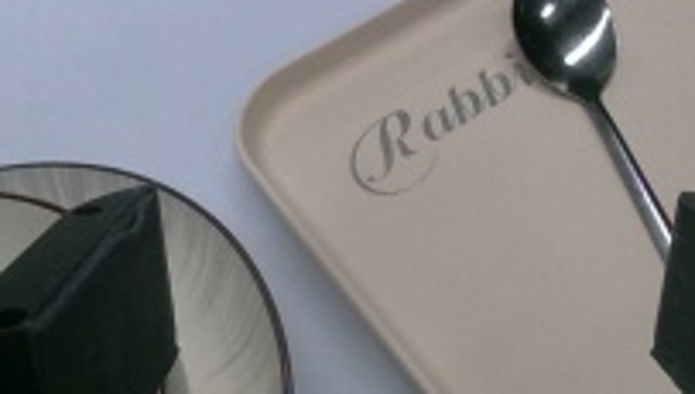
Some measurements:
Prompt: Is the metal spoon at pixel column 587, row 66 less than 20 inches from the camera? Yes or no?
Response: yes

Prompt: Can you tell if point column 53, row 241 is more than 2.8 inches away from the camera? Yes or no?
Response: yes

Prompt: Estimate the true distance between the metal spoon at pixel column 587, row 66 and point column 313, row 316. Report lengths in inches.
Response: 5.0

